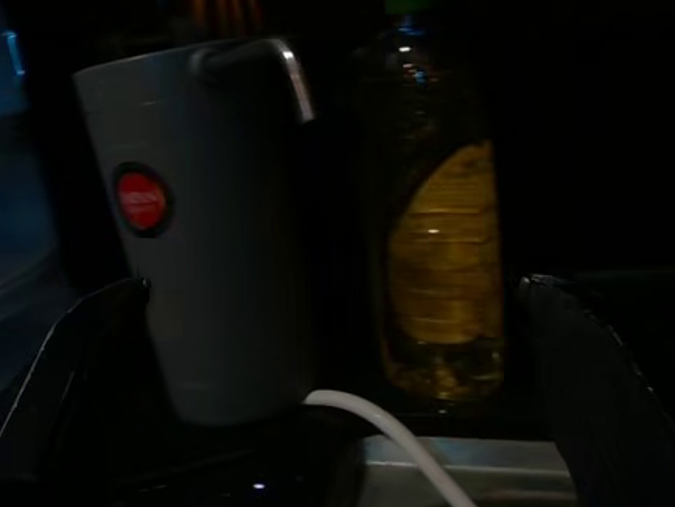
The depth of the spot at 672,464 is 2.8 inches.
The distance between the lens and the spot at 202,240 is 13.8 inches.
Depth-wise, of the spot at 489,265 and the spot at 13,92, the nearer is the spot at 489,265.
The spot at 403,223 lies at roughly 15.3 inches from the camera.
